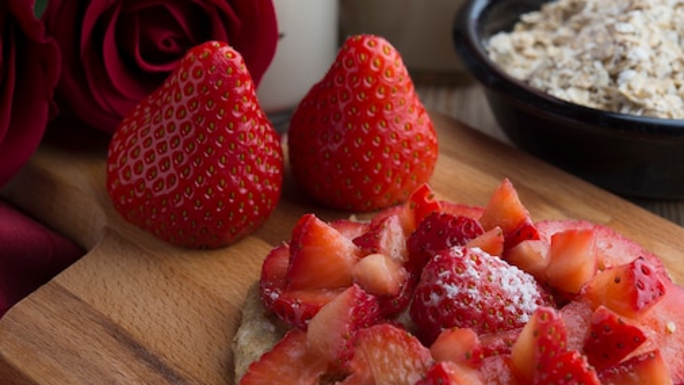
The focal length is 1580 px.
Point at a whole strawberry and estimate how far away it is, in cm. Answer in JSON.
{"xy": [198, 153], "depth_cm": 32.8}
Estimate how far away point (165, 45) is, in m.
0.365
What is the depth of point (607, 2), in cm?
40.7
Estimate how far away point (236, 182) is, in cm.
33.5
